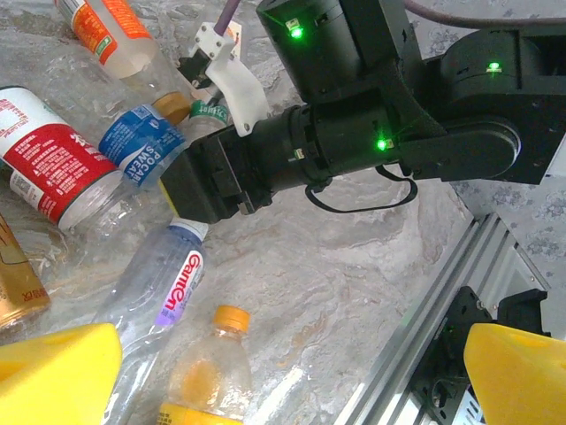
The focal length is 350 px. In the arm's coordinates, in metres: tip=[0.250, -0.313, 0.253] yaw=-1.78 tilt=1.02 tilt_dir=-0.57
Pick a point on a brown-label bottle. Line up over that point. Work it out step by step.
Brown-label bottle: pixel (24, 296)
Where the gripper would land: (146, 373)
Offset right in the picture ≈ -0.088 m
Offset up in the picture ≈ 0.039 m
Picture right, in the arm's axes = (cos(yaw), sin(yaw)) = (cos(-1.78), sin(-1.78)) = (-0.208, -0.978)
Picture up, in the arm's axes = (-sin(yaw), cos(yaw)) = (0.978, -0.208)
Move = offset right × picture right + offset up × picture up = -0.088 × (-0.208, -0.978) + 0.039 × (0.978, -0.208) = (0.056, 0.078) m
Goal = tip + move = (0.250, -0.313) + (0.056, 0.078) = (0.306, -0.235) m
Distance to move = √(0.056² + 0.078²) = 0.096 m
Already lined up (within 0.02 m)? 0.096 ≥ 0.02, so no
